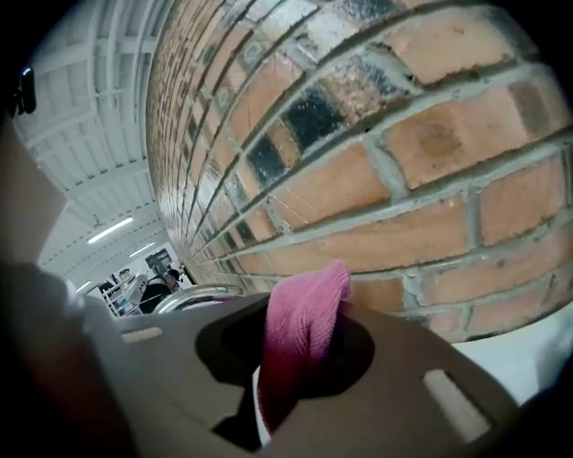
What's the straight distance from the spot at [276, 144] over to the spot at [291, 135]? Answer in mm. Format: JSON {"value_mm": 19}
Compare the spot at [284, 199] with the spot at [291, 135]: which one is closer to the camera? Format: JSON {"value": "spot at [291, 135]"}
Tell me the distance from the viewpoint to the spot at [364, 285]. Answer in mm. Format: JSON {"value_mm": 123}
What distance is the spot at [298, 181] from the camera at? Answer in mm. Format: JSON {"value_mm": 120}
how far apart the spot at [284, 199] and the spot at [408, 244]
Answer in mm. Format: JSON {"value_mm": 119}
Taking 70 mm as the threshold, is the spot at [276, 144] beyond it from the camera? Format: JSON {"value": true}
